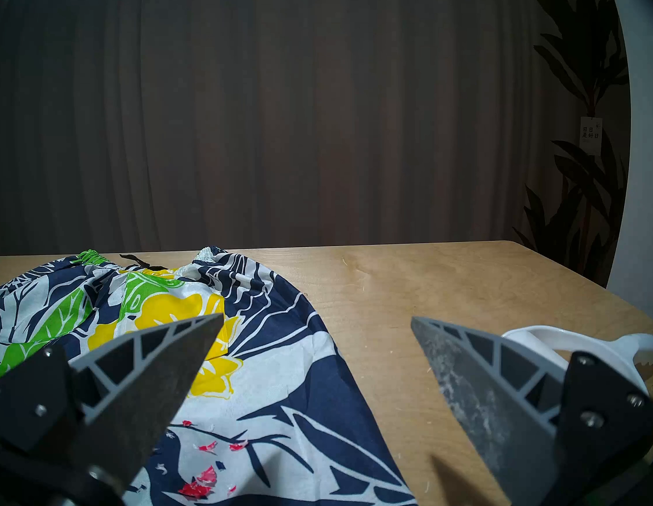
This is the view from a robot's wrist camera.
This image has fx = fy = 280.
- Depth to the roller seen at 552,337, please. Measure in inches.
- Roughly 7.7 in.
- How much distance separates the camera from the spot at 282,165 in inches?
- Roughly 42.9 in.
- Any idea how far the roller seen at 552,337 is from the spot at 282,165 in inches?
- Roughly 41.0 in.
